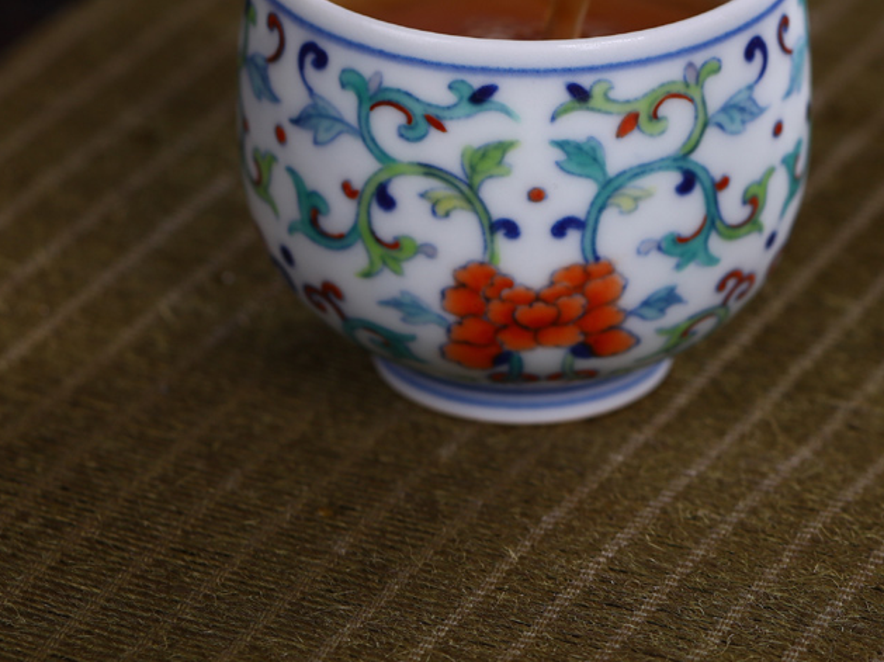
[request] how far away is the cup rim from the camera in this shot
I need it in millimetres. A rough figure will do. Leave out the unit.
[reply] 281
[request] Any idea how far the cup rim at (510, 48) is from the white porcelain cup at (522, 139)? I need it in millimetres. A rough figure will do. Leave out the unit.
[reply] 11
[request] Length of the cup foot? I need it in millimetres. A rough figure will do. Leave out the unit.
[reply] 36
